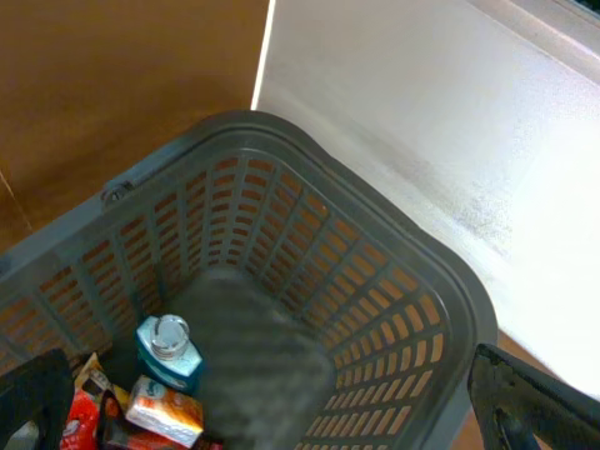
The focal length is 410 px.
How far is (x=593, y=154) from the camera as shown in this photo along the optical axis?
451mm

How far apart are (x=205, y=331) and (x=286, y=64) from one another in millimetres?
421

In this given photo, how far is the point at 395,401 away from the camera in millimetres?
343

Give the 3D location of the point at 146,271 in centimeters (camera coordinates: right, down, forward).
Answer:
(-15.8, 4.8, 40.8)

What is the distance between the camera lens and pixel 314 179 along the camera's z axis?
0.373 metres

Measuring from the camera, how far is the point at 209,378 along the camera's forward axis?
481mm

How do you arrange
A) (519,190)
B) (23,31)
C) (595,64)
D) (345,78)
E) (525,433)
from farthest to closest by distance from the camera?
(345,78) > (519,190) > (595,64) > (23,31) > (525,433)

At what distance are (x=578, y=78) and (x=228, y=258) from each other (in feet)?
1.416

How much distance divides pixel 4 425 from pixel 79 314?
0.325 m

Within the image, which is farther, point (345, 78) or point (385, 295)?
point (345, 78)

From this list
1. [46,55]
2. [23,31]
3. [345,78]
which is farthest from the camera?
[345,78]

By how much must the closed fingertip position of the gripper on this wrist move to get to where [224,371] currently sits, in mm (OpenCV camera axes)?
(-85, 145, 394)

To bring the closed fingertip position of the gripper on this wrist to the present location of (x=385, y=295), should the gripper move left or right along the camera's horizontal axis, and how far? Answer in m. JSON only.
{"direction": "right", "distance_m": 0.090}

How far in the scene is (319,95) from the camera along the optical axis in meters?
0.636

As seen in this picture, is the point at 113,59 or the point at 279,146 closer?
the point at 279,146

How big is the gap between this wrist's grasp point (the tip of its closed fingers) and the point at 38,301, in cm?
27.9

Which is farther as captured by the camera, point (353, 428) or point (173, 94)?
point (173, 94)

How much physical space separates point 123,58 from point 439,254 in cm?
38.2

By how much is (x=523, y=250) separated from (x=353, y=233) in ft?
1.049

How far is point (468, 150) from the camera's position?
21.05 inches

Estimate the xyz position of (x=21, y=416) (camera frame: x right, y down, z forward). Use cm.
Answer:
(-5.3, 3.6, 7.3)

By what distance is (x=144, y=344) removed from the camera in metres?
0.355

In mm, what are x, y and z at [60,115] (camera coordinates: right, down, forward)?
(-253, -116, 411)

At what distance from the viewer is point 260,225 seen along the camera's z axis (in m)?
0.464

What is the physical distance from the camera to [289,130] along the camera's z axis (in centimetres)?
37.5

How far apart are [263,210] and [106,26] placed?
0.243 metres

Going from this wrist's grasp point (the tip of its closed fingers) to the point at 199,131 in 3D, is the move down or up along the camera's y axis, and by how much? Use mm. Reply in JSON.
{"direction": "up", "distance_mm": 115}
